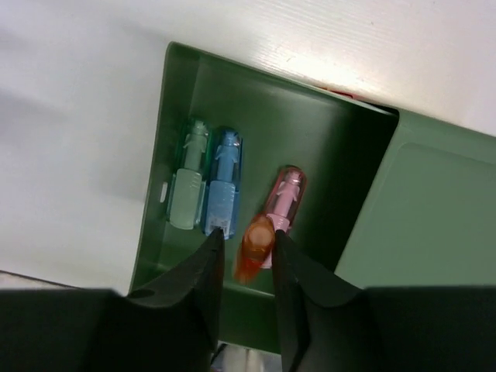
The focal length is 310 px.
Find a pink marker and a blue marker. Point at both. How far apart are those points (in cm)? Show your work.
Pink marker: pixel (284, 198), depth ≈ 22.7 cm
Blue marker: pixel (222, 201), depth ≈ 22.7 cm
Difference across the image ≈ 4.6 cm
Depth difference = 22.7 - 22.7 = 0.0 cm
Straight-line distance = √(difference across the image² + depth difference²) = √(4.6² + 0.0²) = 4.6 cm
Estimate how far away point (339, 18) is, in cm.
32.4
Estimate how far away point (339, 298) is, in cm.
6.8
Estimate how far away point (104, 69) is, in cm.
33.5
